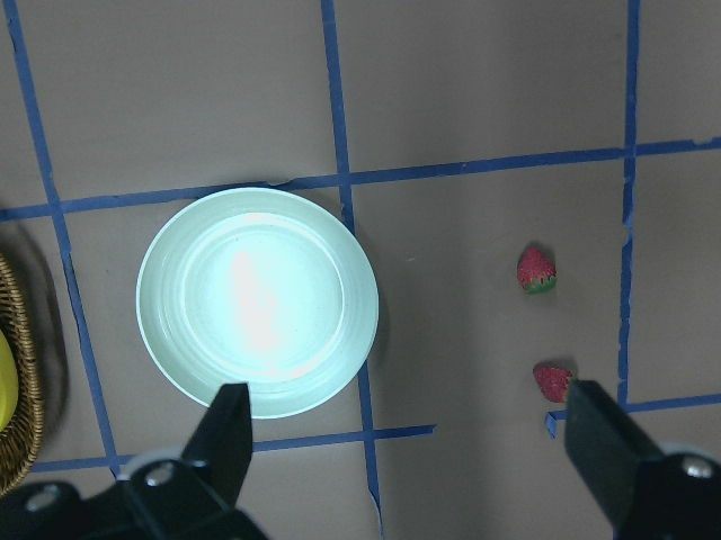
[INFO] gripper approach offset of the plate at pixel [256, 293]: 28.7 cm
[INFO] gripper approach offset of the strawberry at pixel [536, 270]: 28.4 cm
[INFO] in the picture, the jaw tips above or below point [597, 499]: above
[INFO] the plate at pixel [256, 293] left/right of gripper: left
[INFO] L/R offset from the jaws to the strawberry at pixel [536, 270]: right by 12.1 cm
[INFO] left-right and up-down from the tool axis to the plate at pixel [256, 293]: left by 11.5 cm / down by 4.3 cm
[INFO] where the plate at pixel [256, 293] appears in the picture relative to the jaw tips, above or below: above
